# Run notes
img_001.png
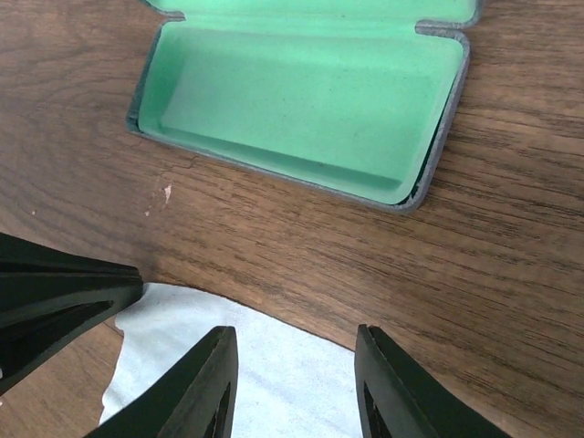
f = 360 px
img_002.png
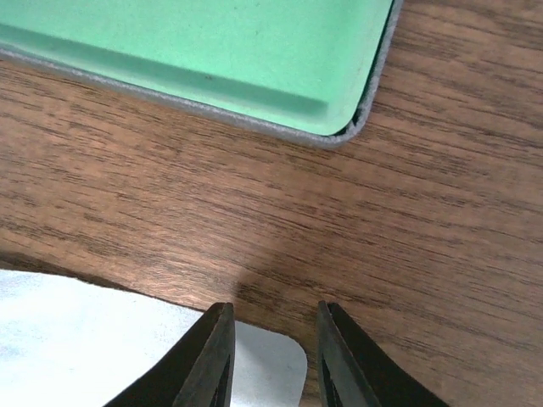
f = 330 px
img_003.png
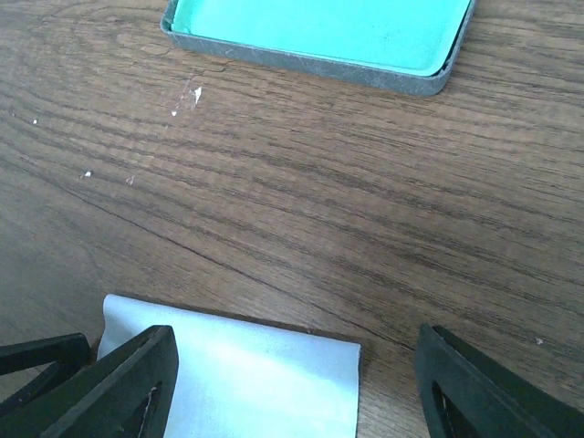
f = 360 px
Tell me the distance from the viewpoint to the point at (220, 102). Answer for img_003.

About 20.1 cm

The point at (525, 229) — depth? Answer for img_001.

About 12.0 cm

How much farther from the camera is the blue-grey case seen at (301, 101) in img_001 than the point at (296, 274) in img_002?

6.6 cm

